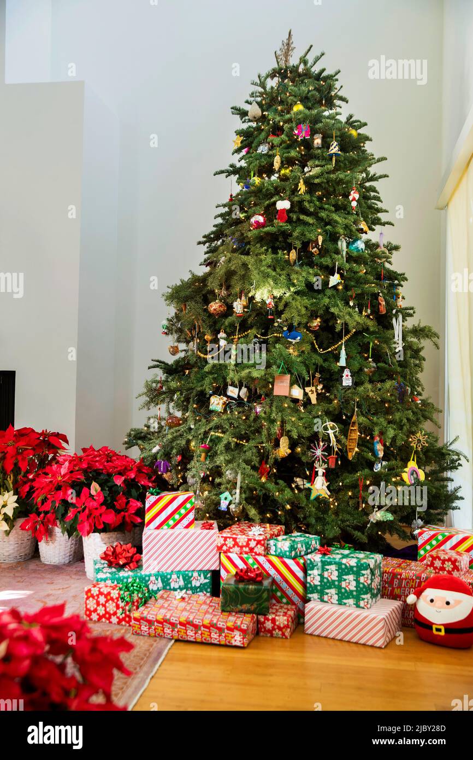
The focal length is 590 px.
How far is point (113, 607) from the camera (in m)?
2.531
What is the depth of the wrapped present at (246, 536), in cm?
268.9
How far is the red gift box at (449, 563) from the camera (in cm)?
275.8
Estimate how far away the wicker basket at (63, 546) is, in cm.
332.2
